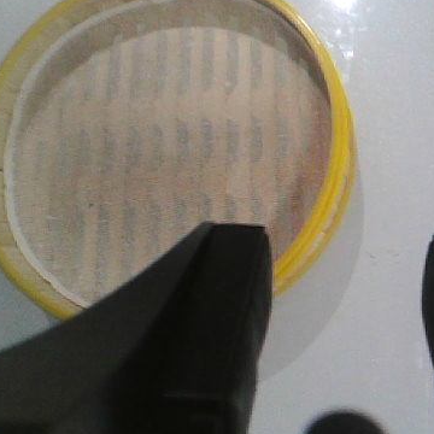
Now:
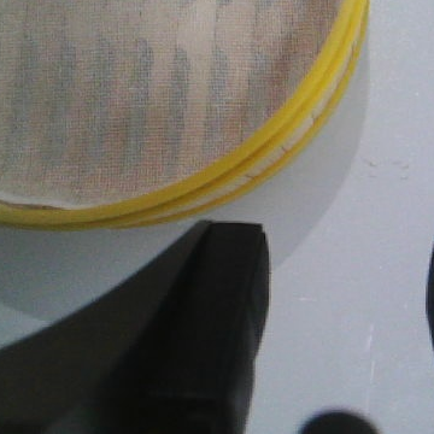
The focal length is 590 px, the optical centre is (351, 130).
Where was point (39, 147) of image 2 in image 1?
hidden
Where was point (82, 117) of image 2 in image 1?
hidden
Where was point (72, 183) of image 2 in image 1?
hidden
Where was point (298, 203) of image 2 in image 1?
[323, 292]
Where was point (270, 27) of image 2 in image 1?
[287, 172]
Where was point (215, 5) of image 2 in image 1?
[249, 162]
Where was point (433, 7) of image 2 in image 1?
[401, 136]
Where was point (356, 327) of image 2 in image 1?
[376, 379]
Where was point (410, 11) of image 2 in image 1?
[385, 141]
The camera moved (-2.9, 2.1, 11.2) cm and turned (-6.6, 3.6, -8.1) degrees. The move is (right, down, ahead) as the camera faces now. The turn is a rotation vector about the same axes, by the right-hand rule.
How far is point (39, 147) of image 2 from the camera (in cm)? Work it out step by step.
Same point in image 1: hidden, so can't triangulate
Depth ≈ 24.6 cm
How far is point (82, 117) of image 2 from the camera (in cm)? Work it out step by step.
Same point in image 1: hidden, so can't triangulate
Depth ≈ 24.8 cm
